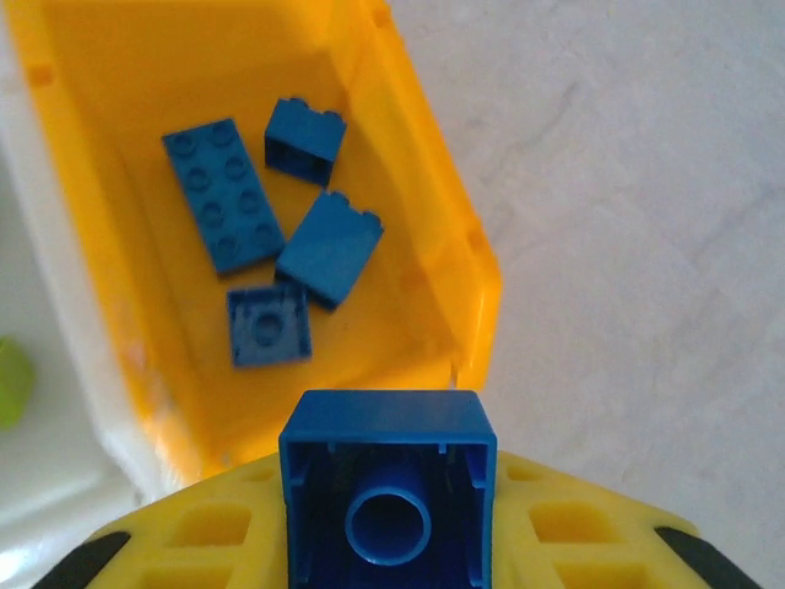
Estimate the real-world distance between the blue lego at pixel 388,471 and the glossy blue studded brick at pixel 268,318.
132 millimeters

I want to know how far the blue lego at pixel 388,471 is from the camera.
76 millimeters

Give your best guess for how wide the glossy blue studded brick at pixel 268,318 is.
31 millimeters

